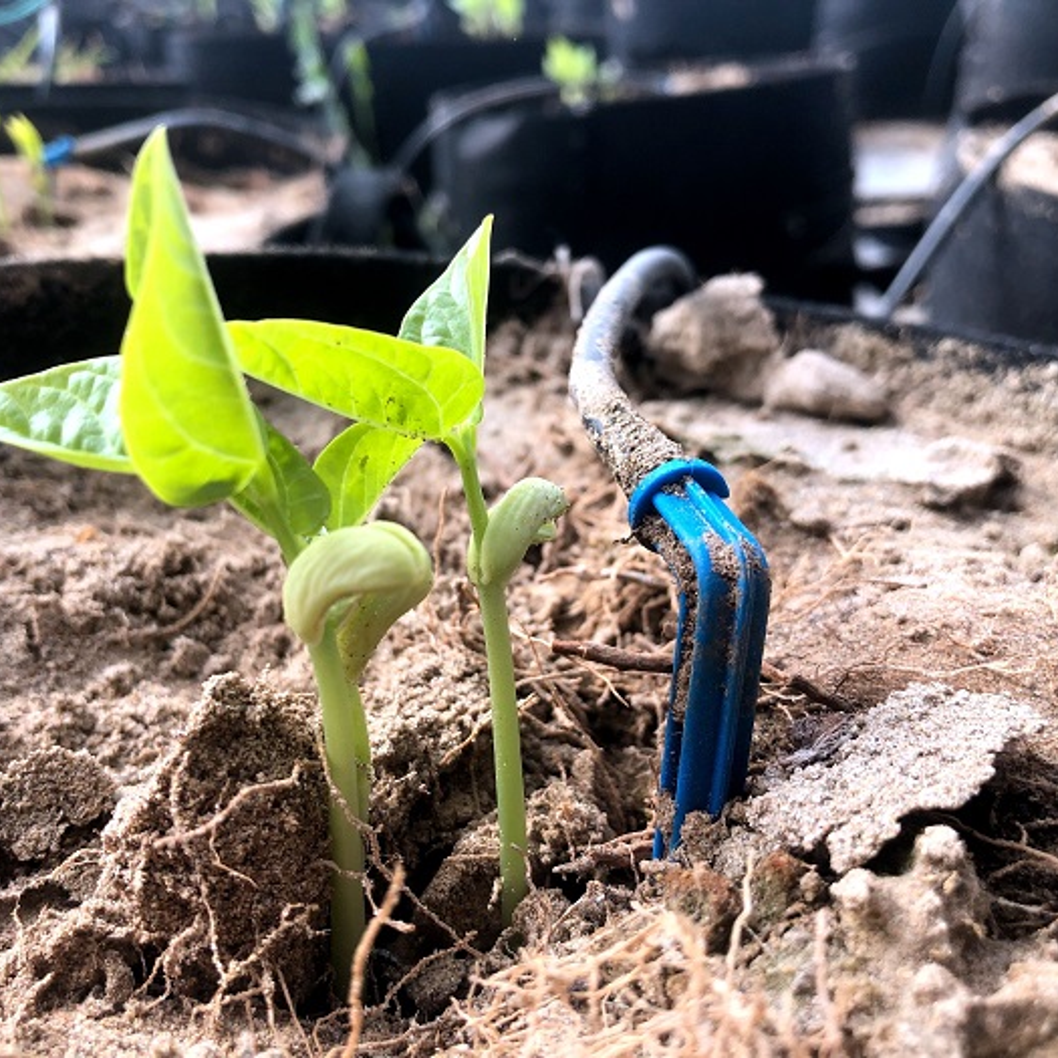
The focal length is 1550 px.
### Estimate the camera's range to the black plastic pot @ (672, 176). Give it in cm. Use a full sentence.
The distance between the lens and the black plastic pot @ (672, 176) is 104.4 cm.

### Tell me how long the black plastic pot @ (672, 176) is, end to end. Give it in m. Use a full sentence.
The maximum extent of the black plastic pot @ (672, 176) is roughly 0.280 m.

